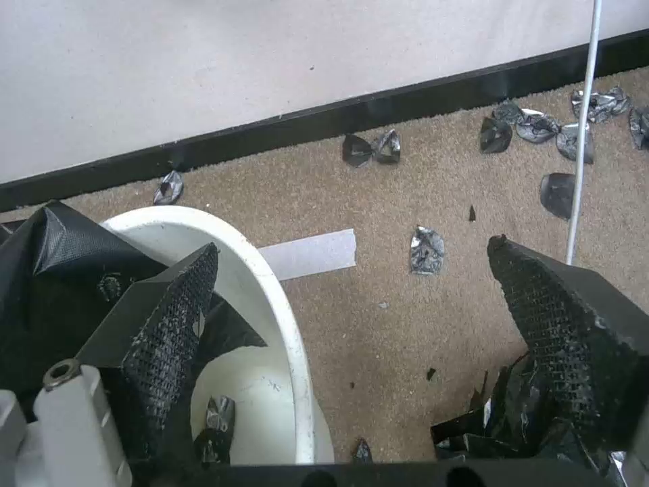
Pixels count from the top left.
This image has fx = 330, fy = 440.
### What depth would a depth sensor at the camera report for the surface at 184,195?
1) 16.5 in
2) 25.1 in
2

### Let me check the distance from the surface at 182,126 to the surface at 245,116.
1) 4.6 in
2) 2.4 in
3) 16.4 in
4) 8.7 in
1

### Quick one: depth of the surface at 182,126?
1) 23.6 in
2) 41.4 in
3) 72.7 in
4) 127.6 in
1

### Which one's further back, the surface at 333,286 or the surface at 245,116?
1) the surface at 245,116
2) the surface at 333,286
1

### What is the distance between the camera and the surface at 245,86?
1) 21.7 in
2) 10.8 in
1

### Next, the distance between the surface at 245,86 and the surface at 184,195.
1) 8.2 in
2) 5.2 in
1

